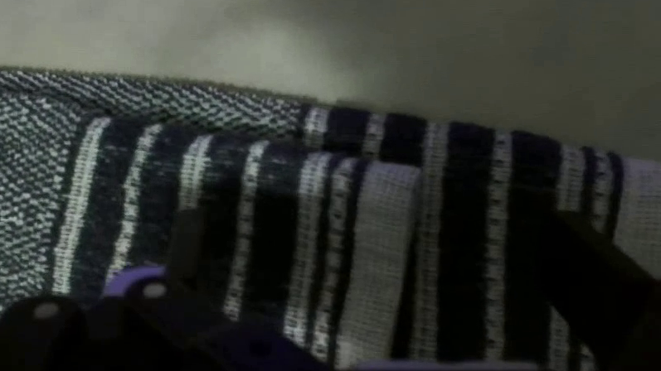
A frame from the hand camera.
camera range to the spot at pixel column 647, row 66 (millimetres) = 213
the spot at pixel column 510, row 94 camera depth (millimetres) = 218
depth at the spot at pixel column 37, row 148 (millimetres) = 199
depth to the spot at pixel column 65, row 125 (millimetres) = 200
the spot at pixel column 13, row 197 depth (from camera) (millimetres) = 196
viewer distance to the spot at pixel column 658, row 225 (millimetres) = 184
